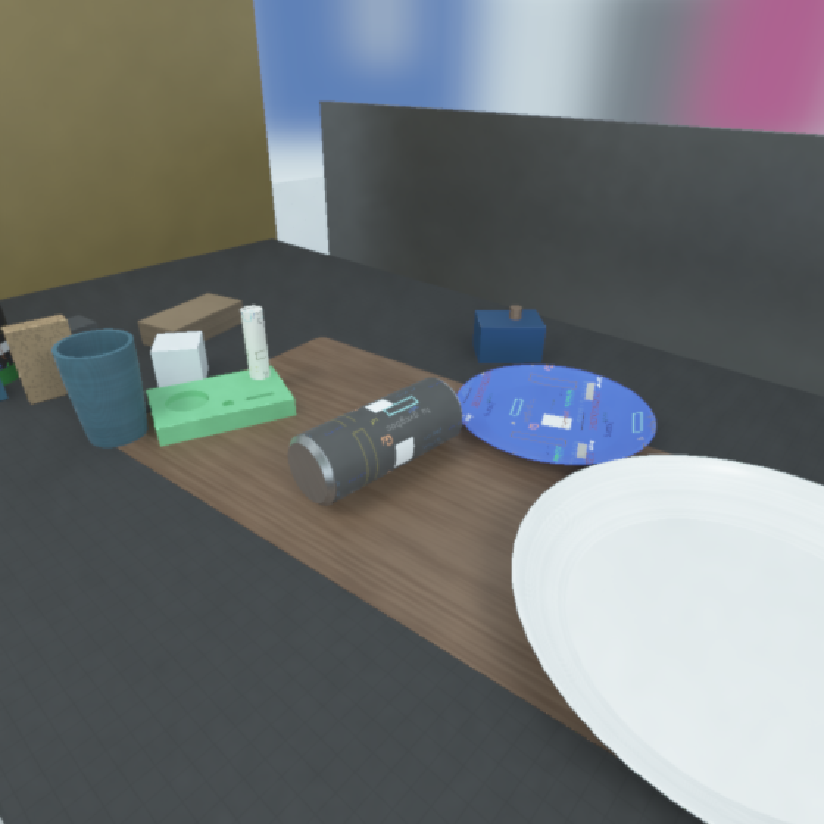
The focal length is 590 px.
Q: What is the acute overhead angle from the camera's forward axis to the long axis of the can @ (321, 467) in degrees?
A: 46°.
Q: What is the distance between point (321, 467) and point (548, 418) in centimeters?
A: 22.2cm.
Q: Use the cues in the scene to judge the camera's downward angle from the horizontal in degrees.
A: 30°.
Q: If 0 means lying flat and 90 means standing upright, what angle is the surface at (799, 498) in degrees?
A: 45°.
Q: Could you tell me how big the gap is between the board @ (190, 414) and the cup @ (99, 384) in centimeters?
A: 0.4cm.
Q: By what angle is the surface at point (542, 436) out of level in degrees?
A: 0°.
